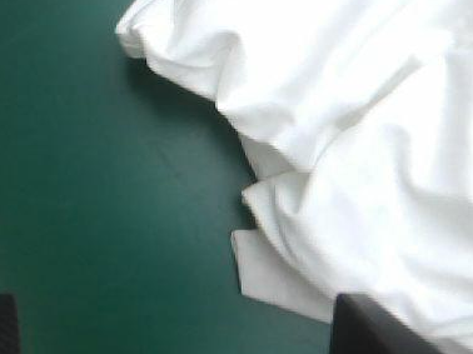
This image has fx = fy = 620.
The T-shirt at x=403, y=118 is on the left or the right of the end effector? right
